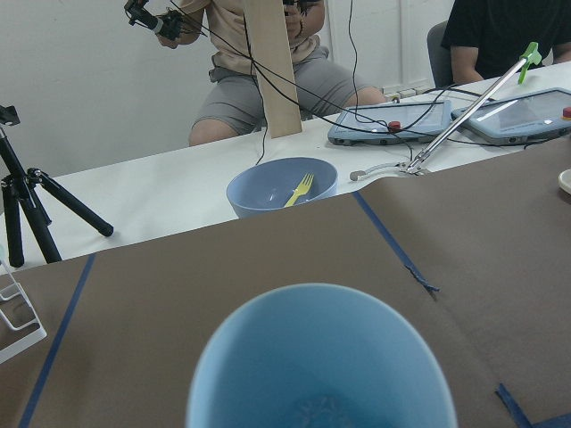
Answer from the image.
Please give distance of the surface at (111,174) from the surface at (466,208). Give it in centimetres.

approximately 93.8 centimetres

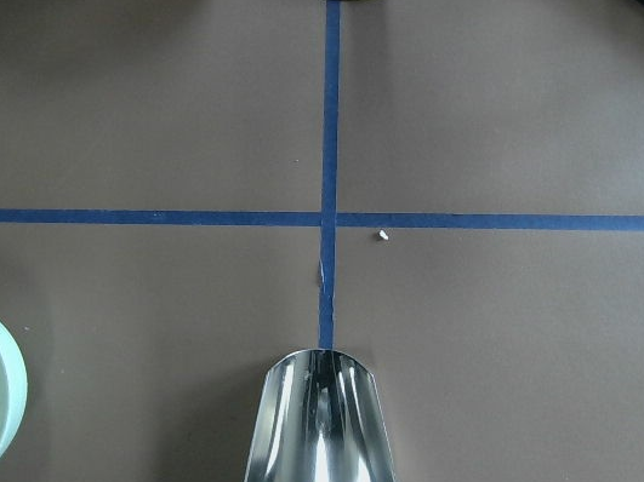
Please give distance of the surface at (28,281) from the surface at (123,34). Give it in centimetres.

approximately 19.1 centimetres

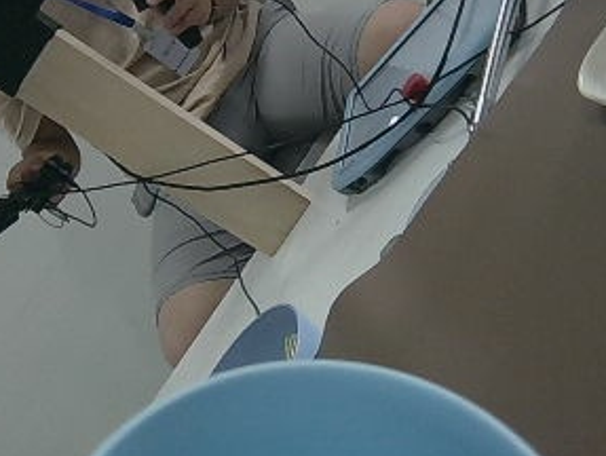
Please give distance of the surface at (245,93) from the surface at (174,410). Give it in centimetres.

approximately 140.8 centimetres

